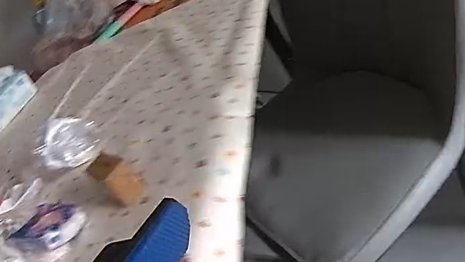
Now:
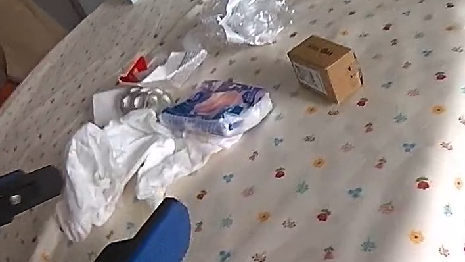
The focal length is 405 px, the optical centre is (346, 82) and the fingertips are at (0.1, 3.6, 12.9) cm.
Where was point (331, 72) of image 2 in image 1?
[111, 181]
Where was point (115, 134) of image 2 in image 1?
out of view
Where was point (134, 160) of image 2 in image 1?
out of view
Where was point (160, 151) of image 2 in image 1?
out of view
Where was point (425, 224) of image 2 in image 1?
out of view
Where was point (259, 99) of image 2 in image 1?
[72, 213]
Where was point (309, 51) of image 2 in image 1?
[97, 167]
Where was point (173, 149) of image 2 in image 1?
out of view
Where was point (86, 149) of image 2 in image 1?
out of view
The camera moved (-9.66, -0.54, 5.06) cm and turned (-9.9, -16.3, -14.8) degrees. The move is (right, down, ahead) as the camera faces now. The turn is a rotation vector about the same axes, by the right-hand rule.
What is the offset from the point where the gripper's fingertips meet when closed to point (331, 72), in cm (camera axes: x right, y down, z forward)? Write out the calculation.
Same point in image 1: (111, 181)
Lens distortion: too large to triangulate
Depth by eye ~ 26.6 cm
Right of the camera = (x - centre x) * depth / focal length = (331 - 346) * 26.6 / 405 = -1.0 cm
Down from the camera = (y - centre y) * depth / focal length = (72 - 82) * 26.6 / 405 = -0.7 cm
From the fingertips = (right, down, depth) - fingertips = (-1.0, -0.7, 26.6) - (0.1, 3.6, 12.9) = (-1.1, -4.3, 13.7) cm
Is that point where the fingertips would close? no
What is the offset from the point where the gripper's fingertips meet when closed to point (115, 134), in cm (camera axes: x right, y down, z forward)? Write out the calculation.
Same point in image 1: out of view, so can't triangulate
Depth by eye ~ 25.4 cm
Right of the camera ~ -16.6 cm
Down from the camera ~ 3.7 cm
From the fingertips = (right, down, depth) - fingertips = (-16.6, 3.7, 25.4) - (0.1, 3.6, 12.9) = (-16.7, 0.1, 12.5) cm
Is that point where the fingertips would close? no
